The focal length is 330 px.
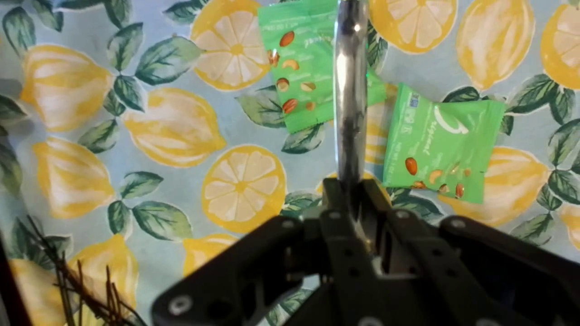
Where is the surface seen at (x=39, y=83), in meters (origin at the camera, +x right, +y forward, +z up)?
(-0.201, 0.266, 0.064)

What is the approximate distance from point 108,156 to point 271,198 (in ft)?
0.485

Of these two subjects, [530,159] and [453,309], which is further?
[530,159]

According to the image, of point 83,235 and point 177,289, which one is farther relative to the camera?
point 83,235

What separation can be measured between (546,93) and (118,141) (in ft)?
1.212

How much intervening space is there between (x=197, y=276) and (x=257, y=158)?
199 mm

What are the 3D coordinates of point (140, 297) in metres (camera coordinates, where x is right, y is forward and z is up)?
(-0.136, 0.301, -0.121)

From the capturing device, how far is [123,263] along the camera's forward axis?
0.299 m

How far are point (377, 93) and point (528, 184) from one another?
0.506 ft

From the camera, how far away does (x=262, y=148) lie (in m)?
0.289

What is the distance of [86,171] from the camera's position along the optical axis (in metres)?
0.287

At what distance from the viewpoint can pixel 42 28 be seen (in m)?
0.260

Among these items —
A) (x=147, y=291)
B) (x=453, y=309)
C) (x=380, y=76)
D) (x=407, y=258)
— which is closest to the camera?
(x=453, y=309)

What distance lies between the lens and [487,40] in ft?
0.914

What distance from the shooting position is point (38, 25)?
0.260 meters

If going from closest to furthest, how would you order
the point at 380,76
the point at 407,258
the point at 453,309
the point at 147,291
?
the point at 453,309 < the point at 407,258 < the point at 380,76 < the point at 147,291

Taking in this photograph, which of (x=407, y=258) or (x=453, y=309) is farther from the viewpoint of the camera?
(x=407, y=258)

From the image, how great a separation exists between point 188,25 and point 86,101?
4.19 inches

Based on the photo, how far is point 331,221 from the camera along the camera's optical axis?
0.124 meters

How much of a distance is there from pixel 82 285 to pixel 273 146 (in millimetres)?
212

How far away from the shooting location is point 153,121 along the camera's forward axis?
0.286m

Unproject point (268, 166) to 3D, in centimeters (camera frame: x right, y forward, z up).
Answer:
(-1.9, 29.0, -0.2)

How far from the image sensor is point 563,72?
28.0cm
